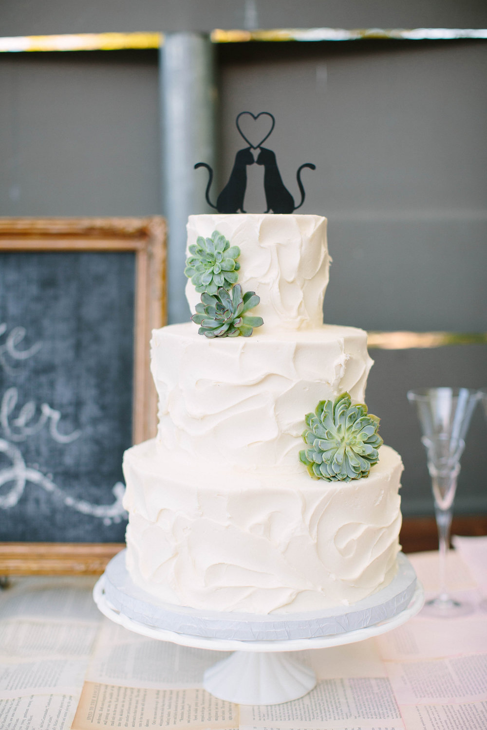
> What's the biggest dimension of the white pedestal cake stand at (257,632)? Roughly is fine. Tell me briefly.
Best guess, 0.30 m.
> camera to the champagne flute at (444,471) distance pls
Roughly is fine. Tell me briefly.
Around 1.12 m.
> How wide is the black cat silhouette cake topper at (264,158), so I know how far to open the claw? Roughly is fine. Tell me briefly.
Around 0.12 m, I'd say.
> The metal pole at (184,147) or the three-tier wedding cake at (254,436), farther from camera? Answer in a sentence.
It would be the metal pole.
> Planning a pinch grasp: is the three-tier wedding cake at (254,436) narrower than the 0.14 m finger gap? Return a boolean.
False
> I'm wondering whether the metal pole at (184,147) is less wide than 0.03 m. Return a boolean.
False
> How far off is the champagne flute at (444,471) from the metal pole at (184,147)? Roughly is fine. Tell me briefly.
Best guess: 0.53 m.
